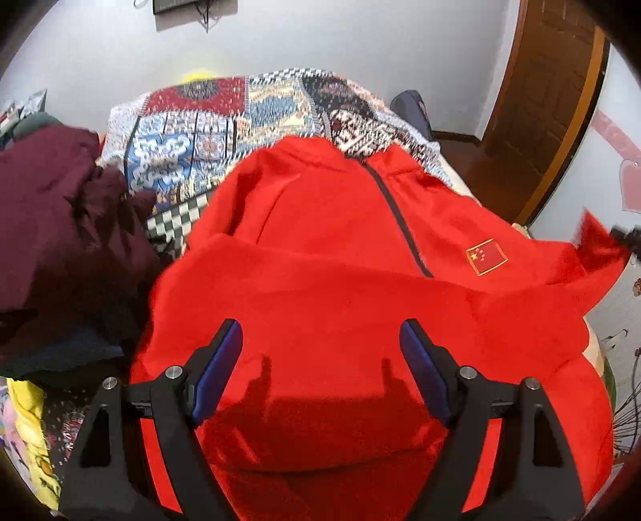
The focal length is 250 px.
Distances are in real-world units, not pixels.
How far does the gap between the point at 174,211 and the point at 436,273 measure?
0.331 m

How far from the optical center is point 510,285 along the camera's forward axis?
9.05 inches

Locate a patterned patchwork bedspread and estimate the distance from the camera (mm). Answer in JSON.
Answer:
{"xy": [224, 120], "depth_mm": 423}

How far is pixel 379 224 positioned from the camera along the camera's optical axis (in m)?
0.250

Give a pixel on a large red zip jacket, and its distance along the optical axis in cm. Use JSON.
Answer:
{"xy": [341, 280], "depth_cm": 20.1}

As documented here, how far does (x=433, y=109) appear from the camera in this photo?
1392 millimetres

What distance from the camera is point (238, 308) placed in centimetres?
17.4

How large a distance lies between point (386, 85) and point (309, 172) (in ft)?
4.578

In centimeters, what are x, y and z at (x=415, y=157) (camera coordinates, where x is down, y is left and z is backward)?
(-20.8, -19.1, -44.6)

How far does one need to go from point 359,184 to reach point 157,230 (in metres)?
0.274

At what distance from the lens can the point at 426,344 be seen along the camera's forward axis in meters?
0.088

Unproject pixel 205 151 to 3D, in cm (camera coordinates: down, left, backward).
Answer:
(-20.3, 21.8, -39.3)

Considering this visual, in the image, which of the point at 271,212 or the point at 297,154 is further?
the point at 297,154

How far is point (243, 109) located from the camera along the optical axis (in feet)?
1.509

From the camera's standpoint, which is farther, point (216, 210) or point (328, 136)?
point (328, 136)

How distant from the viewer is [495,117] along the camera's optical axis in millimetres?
1351

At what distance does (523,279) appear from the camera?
0.233 meters

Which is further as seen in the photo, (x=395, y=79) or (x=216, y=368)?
(x=395, y=79)

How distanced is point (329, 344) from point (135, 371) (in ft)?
0.502
